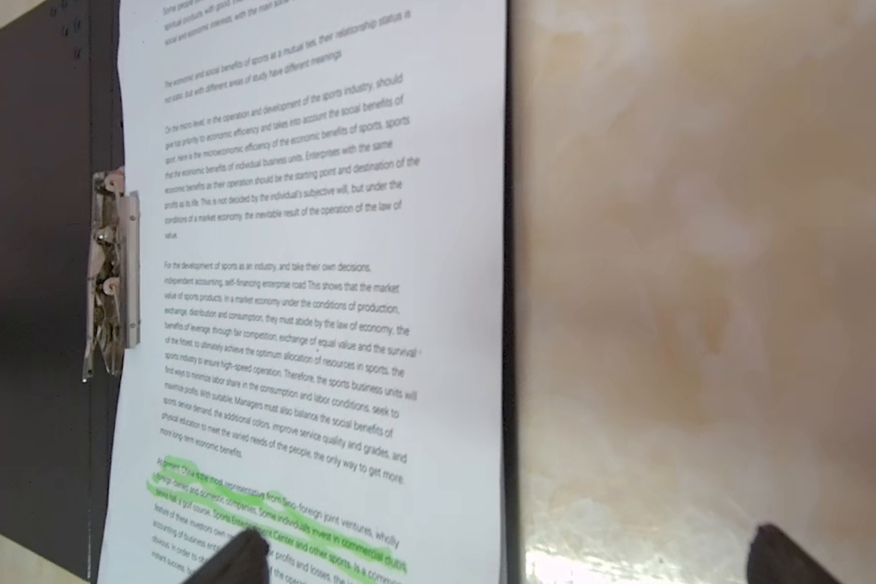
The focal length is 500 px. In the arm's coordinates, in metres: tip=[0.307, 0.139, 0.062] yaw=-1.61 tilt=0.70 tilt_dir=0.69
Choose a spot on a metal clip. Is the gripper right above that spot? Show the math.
Metal clip: at (113, 263)
Where the gripper would land: (590, 468)
Gap right in the picture ≈ -0.247 m
Gap up in the picture ≈ 0.059 m
Picture right, in the arm's axes = (cos(yaw), sin(yaw)) = (cos(-1.61), sin(-1.61)) = (-0.039, -0.999)
Picture up, in the arm's axes = (-sin(yaw), cos(yaw)) = (0.999, -0.039)
Move = gap right · picture right + gap up · picture up = -0.247 · (-0.039, -0.999) + 0.059 · (0.999, -0.039) = (0.069, 0.244) m
Goal = tip + move = (0.307, 0.139) + (0.069, 0.244) = (0.376, 0.383) m
Distance to move = √(0.069² + 0.244²) = 0.254 m
Lined up (within 0.02 m)? 0.254 ≥ 0.02, so no
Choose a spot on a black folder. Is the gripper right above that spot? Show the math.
Black folder: at (28, 92)
Where the gripper would land: (590, 468)
Gap right in the picture ≈ -0.355 m
Gap up in the picture ≈ 0.161 m
Picture right, in the arm's axes = (cos(yaw), sin(yaw)) = (cos(-1.61), sin(-1.61)) = (-0.039, -0.999)
Picture up, in the arm's axes = (-sin(yaw), cos(yaw)) = (0.999, -0.039)
Move = gap right · picture right + gap up · picture up = -0.355 · (-0.039, -0.999) + 0.161 · (0.999, -0.039) = (0.175, 0.348) m
Goal = tip + move = (0.307, 0.139) + (0.175, 0.348) = (0.482, 0.487) m
Distance to move = √(0.175² + 0.348²) = 0.390 m
Lined up (within 0.02 m)? 0.390 ≥ 0.02, so no
